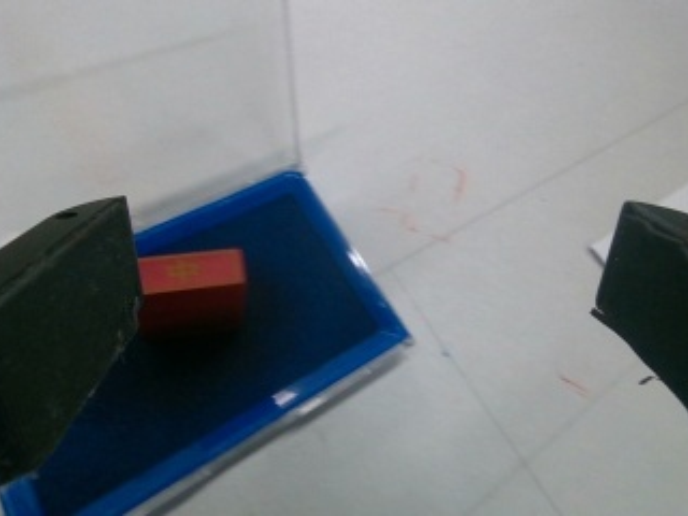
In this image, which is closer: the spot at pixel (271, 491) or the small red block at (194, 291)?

That's the small red block at (194, 291).

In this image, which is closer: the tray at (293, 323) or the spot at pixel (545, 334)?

That's the tray at (293, 323).

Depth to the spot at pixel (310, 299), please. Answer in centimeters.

Somewhere near 17.3cm.

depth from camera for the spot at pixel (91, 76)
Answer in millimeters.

Estimated at 212mm.

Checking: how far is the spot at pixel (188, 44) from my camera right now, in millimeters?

Estimated at 232mm.

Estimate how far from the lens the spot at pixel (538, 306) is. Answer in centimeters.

20.9cm, roughly.

